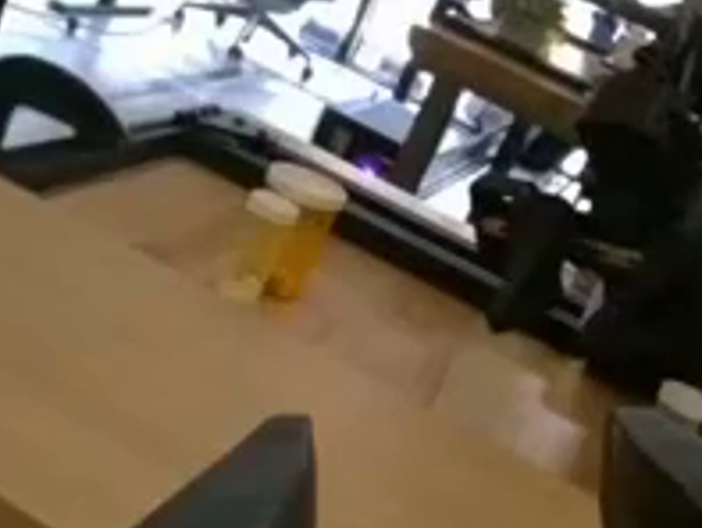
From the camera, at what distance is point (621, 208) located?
616 millimetres

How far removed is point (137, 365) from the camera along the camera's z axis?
1.332ft

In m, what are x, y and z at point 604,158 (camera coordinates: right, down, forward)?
(0.136, -0.056, 0.622)

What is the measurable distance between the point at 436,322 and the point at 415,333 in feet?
0.12

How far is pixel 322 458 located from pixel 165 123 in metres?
0.42

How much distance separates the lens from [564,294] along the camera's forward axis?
2.117ft

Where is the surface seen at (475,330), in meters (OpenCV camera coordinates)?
(0.075, 0.040, 0.700)

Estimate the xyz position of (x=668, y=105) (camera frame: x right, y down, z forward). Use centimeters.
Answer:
(16.2, -8.1, 59.2)

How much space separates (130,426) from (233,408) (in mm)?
46

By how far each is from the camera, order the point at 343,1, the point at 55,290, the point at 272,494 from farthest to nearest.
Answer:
the point at 343,1
the point at 55,290
the point at 272,494

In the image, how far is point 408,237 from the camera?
755 mm

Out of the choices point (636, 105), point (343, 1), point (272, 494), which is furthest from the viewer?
point (343, 1)

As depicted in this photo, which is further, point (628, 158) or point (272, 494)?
point (628, 158)

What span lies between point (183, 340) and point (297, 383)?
0.05 meters

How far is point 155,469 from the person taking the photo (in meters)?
0.35

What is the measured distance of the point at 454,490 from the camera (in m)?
0.41

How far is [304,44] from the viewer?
333.3 centimetres

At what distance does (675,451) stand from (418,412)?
1.198 ft

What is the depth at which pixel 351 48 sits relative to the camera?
333.6cm

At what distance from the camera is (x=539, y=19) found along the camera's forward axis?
216.9 centimetres

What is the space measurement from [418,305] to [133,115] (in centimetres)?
22.7

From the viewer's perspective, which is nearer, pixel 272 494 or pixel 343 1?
pixel 272 494

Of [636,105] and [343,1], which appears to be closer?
[636,105]
